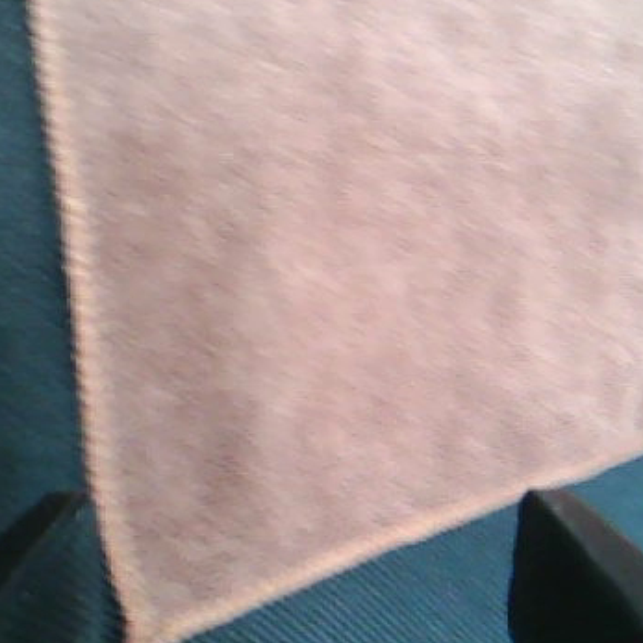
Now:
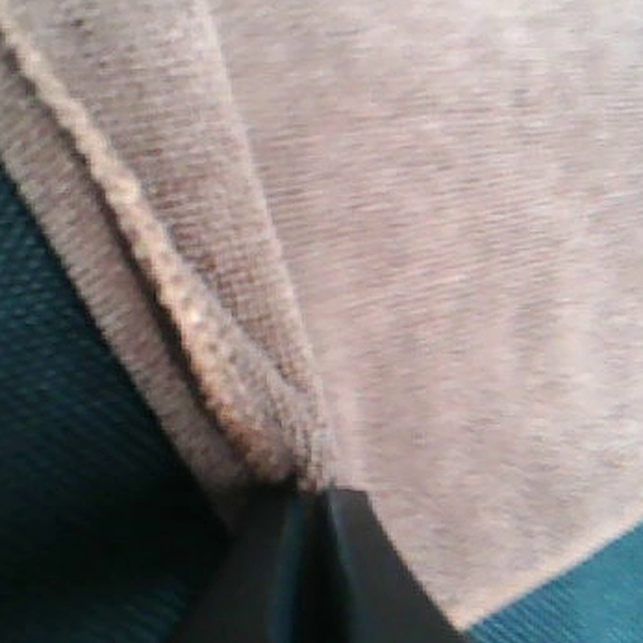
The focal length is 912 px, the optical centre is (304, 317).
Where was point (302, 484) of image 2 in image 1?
moved
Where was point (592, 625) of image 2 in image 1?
hidden
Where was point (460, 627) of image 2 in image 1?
[451, 521]
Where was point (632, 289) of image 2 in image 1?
[583, 295]
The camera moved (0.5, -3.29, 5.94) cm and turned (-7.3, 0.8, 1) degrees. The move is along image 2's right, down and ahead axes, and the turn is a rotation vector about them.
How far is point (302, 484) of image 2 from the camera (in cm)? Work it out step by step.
Match in image 1: it moved, so can't triangulate
Depth by eye: about 12.4 cm
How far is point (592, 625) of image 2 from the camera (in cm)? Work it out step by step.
Match in image 1: hidden, so can't triangulate
Depth by eye: about 18.1 cm
